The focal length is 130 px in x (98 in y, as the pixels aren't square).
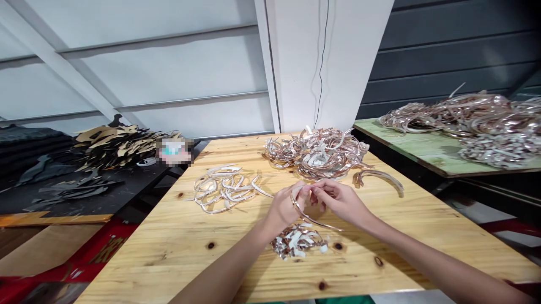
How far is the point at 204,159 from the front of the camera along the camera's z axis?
64.2 cm

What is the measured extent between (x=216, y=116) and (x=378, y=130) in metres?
1.01

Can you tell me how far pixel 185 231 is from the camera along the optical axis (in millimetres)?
325

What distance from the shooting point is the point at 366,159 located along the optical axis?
0.51m

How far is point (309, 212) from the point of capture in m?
0.33

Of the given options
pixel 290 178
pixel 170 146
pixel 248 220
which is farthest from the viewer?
pixel 170 146

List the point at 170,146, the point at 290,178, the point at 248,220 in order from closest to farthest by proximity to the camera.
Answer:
1. the point at 248,220
2. the point at 290,178
3. the point at 170,146

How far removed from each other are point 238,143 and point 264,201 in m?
0.49

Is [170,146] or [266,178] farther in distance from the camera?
[170,146]

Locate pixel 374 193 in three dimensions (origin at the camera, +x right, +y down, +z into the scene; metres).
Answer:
(0.288, 0.153, 0.373)

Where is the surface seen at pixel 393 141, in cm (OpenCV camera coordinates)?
(52.9, -6.5, 57.8)

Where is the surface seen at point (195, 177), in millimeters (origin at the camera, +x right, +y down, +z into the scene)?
(-296, 129, 515)

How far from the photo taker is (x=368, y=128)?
0.72 m

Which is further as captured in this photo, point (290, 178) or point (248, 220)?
point (290, 178)

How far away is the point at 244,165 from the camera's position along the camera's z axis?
0.55 meters

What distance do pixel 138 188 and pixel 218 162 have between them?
28.4 cm

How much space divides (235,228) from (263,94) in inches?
28.98

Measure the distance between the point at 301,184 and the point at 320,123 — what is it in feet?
2.15

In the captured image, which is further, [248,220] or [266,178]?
[266,178]

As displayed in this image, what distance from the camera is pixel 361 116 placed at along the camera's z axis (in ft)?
3.39

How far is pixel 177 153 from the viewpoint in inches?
25.99

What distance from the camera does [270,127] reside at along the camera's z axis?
0.83 metres

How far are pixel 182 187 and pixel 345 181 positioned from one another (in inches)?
21.76
